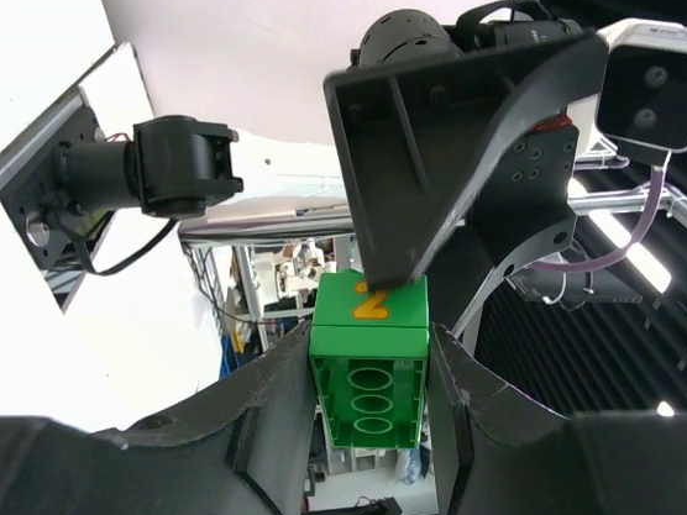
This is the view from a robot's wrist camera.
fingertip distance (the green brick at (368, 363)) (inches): 0.6
